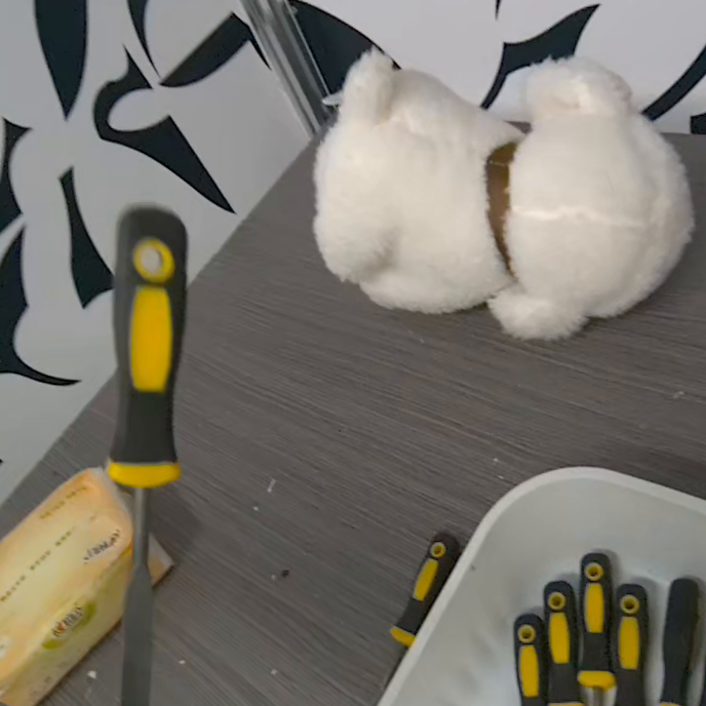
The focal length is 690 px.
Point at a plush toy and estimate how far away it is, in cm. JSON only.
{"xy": [540, 225], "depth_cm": 39.2}
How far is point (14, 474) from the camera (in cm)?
65.2
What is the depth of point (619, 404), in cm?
41.6
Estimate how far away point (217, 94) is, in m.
0.699
